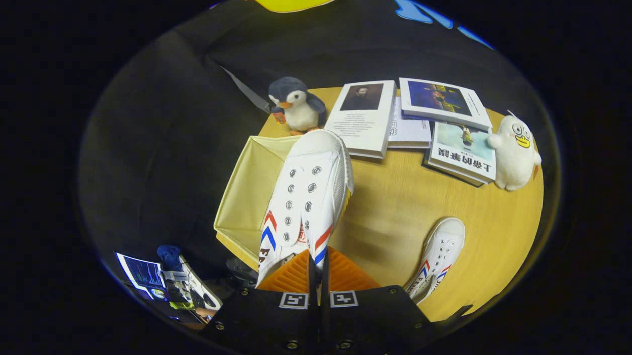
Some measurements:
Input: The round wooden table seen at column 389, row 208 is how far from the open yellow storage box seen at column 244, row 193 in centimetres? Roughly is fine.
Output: 34 centimeters
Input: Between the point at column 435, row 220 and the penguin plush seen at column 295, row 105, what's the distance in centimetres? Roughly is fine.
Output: 46 centimeters
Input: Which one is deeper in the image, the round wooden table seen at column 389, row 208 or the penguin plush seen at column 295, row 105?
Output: the penguin plush
